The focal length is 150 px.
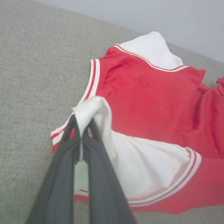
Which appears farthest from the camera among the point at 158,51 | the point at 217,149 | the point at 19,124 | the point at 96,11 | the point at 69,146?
the point at 96,11

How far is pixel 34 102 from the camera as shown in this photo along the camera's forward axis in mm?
181

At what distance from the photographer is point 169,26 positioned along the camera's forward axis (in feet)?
1.96

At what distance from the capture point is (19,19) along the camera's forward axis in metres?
0.26

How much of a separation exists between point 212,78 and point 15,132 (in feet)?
1.45

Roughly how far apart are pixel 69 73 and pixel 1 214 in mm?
190

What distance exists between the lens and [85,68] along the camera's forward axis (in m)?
0.25

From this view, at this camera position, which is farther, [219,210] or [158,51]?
[158,51]

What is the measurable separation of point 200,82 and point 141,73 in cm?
12.5

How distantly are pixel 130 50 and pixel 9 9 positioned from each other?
0.833 ft

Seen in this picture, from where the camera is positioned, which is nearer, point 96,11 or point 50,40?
point 50,40

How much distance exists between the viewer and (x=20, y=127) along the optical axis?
6.28 inches

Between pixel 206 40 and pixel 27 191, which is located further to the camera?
pixel 206 40

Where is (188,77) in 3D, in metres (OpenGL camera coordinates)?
(0.144, 0.068, -0.314)

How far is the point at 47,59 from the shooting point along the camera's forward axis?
0.743 ft

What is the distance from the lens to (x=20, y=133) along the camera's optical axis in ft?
0.52

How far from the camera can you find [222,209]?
23.6 centimetres

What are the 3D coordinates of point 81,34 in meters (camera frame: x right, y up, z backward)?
(-0.062, 0.159, -0.300)

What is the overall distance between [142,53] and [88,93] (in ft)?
0.53

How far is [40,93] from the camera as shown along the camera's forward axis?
190 mm

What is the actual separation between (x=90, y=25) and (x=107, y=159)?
351mm

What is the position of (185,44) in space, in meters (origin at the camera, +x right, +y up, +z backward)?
(0.300, 0.282, -0.670)

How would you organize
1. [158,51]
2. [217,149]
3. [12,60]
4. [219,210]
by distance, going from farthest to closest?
[158,51] → [217,149] → [219,210] → [12,60]
